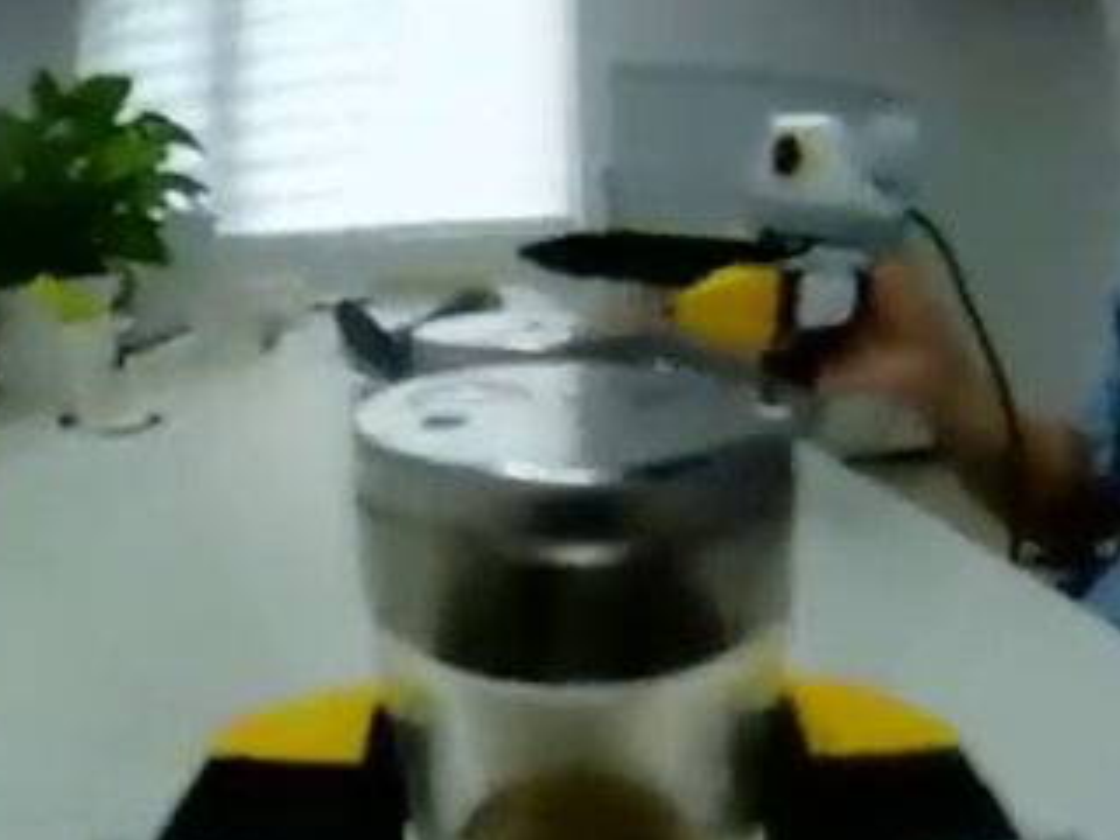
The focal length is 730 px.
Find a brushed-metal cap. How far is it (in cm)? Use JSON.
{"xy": [579, 519], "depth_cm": 7.2}
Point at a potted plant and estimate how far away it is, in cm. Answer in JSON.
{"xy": [50, 194], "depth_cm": 59.9}
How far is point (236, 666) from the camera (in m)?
0.226
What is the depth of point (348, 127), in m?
2.179
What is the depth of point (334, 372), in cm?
77.2
